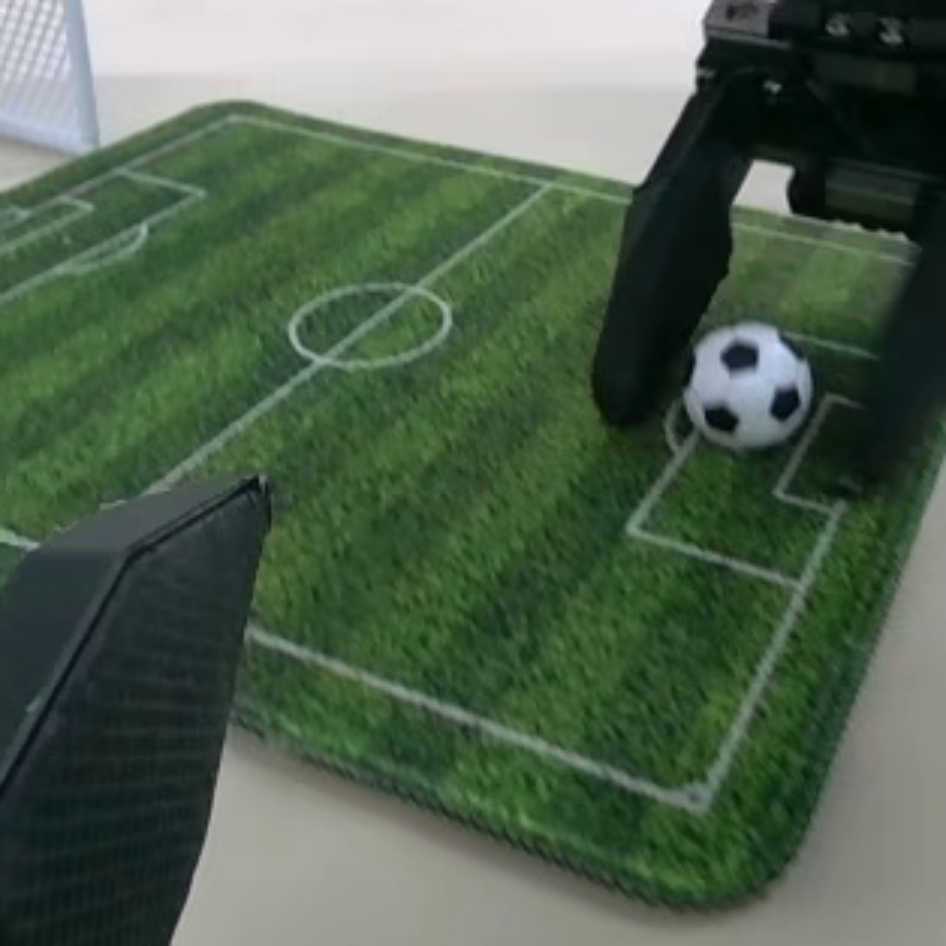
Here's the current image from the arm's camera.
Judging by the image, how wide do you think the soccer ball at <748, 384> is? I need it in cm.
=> 2.4 centimeters
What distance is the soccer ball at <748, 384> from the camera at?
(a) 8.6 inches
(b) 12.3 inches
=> (a) 8.6 inches
